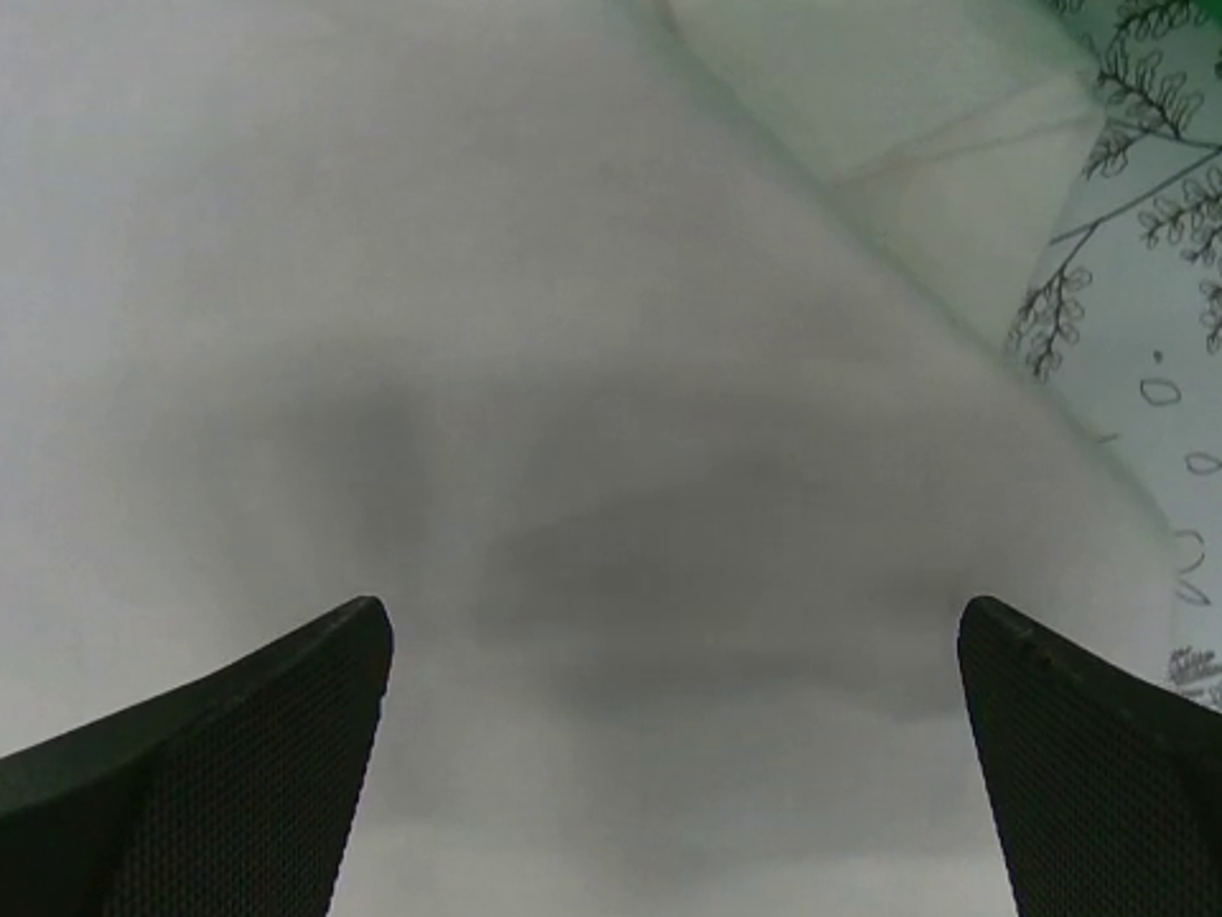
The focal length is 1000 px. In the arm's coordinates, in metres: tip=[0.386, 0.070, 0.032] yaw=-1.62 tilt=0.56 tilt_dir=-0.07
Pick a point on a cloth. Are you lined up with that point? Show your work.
Cloth: at (327, 253)
Spot straight below the gripper: (672, 566)
Offset right in the picture ≈ -0.052 m
Offset up in the picture ≈ 0.053 m
Picture right, in the arm's axes = (cos(yaw), sin(yaw)) = (cos(-1.62), sin(-1.62)) = (-0.049, -0.999)
Picture up, in the arm's axes = (-sin(yaw), cos(yaw)) = (0.999, -0.049)
Move = offset right × picture right + offset up × picture up = -0.052 × (-0.049, -0.999) + 0.053 × (0.999, -0.049) = (0.055, 0.049) m
Target = tip + move = (0.386, 0.070) + (0.055, 0.049) = (0.441, 0.119) m
Length of the move = √(0.055² + 0.049²) = 0.074 m
Lined up (within 0.02 m)? 0.074 ≥ 0.02, so no
